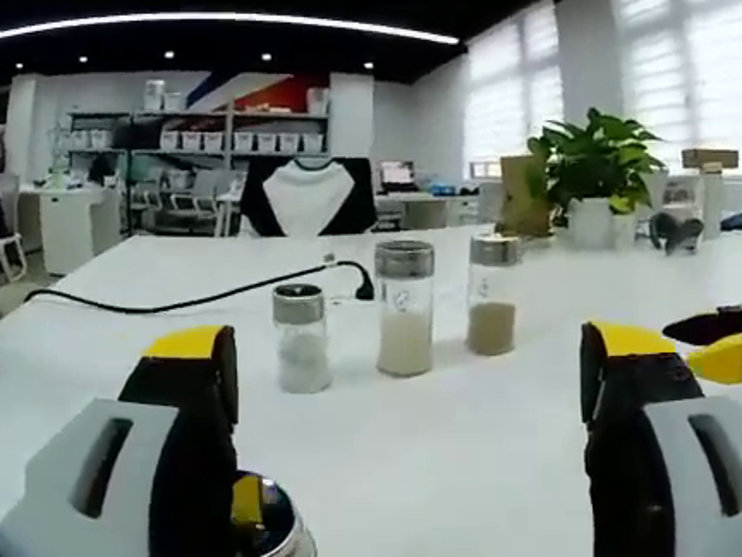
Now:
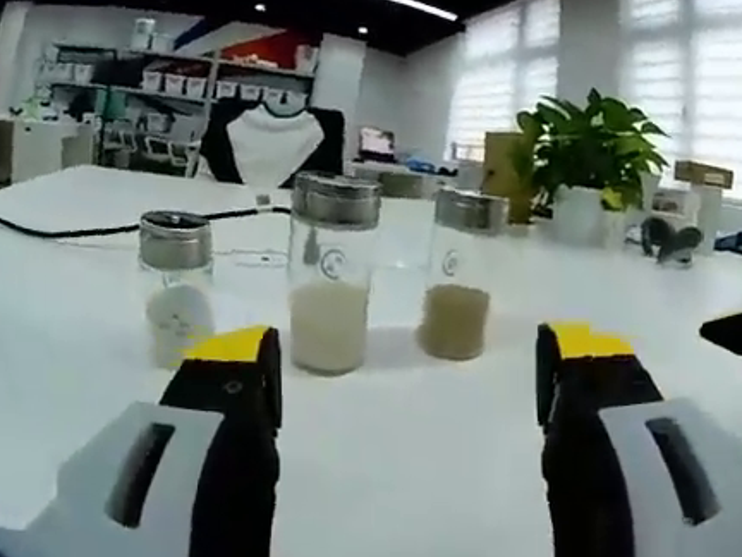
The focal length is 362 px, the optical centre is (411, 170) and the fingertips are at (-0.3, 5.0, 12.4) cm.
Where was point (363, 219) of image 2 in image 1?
[424, 271]
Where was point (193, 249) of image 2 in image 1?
[315, 309]
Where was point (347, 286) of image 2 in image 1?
[413, 314]
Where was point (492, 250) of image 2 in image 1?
[513, 273]
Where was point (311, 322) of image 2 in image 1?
[392, 342]
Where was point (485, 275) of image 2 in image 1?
[510, 292]
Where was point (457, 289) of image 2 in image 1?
[491, 305]
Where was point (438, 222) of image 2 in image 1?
[473, 263]
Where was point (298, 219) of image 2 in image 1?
[376, 277]
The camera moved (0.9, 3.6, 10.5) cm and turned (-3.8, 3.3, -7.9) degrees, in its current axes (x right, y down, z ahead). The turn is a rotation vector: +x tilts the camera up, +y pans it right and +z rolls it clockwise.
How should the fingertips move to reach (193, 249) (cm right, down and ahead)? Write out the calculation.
Match in image 1: (315, 309)
Lens distortion: too large to triangulate
Depth by eye ≈ 16.4 cm
Right of the camera ≈ -11.6 cm
Down from the camera ≈ 4.2 cm
Offset = (right, down, depth) − fingertips = (-11.6, 4.2, 16.4) − (-0.3, 5.0, 12.4) = (-11.3, -0.8, 4.0) cm
If I closed now, would that point be between the fingertips? no
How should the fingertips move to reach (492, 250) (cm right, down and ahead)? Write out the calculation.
Match in image 1: (513, 273)
Lens distortion: too large to triangulate
Depth by eye ≈ 24.4 cm
Right of the camera ≈ 5.6 cm
Down from the camera ≈ 5.6 cm
Offset = (right, down, depth) − fingertips = (5.6, 5.6, 24.4) − (-0.3, 5.0, 12.4) = (5.9, 0.6, 12.0) cm
If I closed now, would that point be between the fingertips? no
